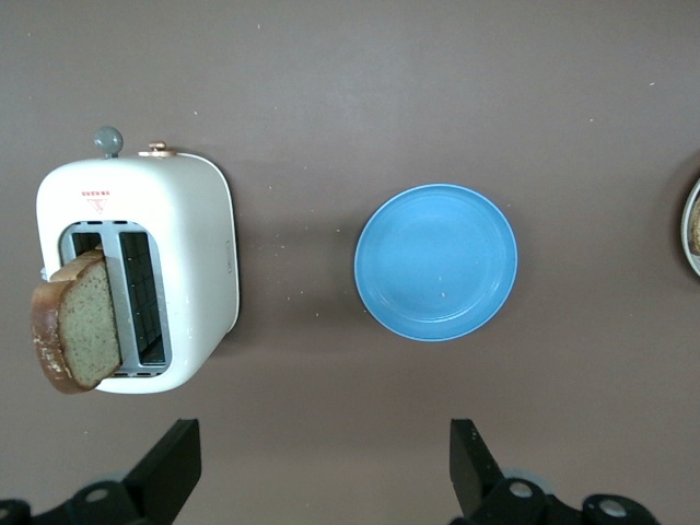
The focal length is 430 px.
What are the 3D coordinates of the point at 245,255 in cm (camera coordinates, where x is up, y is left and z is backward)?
(1.5, 13.7, -53.8)

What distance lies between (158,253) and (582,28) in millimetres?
508

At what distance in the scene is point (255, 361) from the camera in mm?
577

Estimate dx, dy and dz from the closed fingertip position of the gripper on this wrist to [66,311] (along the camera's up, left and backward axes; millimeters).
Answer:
(28, 213, -162)

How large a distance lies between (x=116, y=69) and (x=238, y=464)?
0.546m

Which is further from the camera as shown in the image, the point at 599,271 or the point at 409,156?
the point at 599,271

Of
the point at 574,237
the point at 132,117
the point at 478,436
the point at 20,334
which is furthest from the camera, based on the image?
the point at 20,334

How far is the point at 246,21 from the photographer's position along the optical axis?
46.8 centimetres

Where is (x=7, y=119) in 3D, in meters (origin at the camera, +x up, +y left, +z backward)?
(0.173, 0.407, -0.494)

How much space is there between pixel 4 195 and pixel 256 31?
1.209 feet

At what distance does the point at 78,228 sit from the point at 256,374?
0.301m

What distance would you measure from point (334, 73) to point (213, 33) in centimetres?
14.1

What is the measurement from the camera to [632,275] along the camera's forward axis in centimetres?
54.5

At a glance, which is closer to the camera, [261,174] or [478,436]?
[478,436]

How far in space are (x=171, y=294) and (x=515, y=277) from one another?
40.8 centimetres

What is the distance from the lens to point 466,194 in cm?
49.9

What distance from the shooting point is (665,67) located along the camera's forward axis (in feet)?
1.576

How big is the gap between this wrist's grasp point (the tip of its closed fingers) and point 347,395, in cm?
44.2

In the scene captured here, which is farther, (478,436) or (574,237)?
(574,237)

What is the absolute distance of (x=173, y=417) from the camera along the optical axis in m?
0.601

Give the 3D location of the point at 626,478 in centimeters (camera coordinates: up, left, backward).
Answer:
(-31.6, -40.7, -62.8)

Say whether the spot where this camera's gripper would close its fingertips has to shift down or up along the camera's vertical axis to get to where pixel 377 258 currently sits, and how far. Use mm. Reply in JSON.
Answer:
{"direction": "up", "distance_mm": 73}

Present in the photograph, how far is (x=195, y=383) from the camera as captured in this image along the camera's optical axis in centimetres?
58.6

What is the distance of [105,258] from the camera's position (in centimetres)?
37.7

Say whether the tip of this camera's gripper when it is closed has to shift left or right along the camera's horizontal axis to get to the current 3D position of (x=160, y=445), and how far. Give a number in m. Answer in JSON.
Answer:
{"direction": "left", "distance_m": 0.049}

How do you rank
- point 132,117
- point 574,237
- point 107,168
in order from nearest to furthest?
point 107,168 < point 132,117 < point 574,237

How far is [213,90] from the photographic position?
487 millimetres
